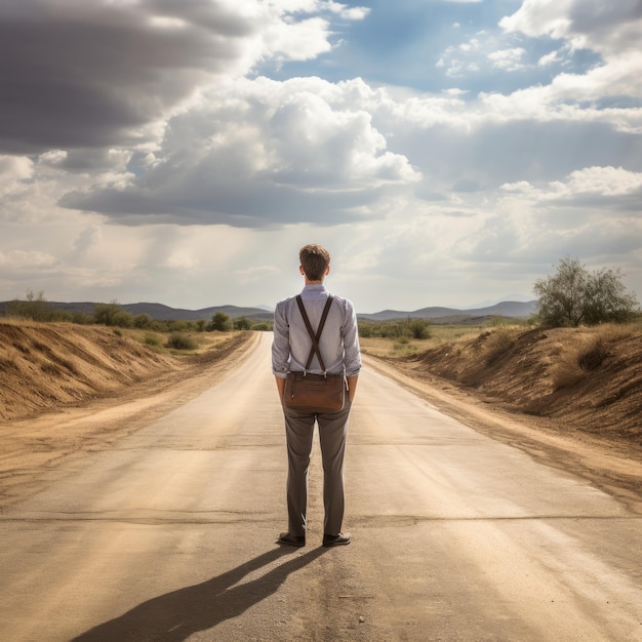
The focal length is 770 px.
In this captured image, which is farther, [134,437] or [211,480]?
[134,437]

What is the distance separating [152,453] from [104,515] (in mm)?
3738

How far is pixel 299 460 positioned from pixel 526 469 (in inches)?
198

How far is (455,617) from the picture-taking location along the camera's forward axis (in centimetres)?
461

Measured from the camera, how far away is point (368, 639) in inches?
168

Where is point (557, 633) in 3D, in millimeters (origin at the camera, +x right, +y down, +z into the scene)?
(1361, 1798, 4406)

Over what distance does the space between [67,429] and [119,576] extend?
384 inches

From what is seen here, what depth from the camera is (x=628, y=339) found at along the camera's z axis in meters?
22.1

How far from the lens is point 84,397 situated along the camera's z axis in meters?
23.3

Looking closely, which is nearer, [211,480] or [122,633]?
[122,633]

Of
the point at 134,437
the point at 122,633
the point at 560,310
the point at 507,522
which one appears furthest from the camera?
the point at 560,310

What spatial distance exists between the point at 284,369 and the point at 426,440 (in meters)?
7.16

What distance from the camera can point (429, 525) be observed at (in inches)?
270

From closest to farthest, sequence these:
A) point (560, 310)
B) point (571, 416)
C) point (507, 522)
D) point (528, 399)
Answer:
point (507, 522)
point (571, 416)
point (528, 399)
point (560, 310)

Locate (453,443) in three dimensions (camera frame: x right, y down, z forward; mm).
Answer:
(2161, 1994, 12453)

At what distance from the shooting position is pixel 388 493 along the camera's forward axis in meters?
8.22

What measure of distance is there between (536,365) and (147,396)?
1301cm

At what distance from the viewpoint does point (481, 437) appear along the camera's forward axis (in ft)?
44.2

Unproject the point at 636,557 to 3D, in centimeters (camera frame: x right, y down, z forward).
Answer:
(244, 183, 593)

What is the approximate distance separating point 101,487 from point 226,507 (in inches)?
68.9

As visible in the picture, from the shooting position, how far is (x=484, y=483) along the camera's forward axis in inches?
353

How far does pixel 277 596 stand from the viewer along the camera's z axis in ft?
16.2

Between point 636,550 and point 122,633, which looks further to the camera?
point 636,550
